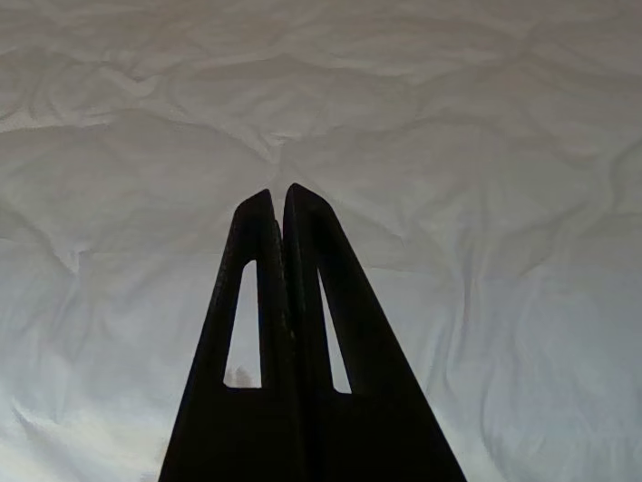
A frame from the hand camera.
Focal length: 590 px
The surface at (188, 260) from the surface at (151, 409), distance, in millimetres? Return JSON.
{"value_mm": 120}
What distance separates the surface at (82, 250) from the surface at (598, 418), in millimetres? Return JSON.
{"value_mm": 388}
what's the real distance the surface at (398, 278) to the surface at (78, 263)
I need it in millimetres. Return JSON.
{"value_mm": 249}
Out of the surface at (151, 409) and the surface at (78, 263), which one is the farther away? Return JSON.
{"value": "surface at (78, 263)"}
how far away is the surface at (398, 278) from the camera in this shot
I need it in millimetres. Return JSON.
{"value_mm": 462}
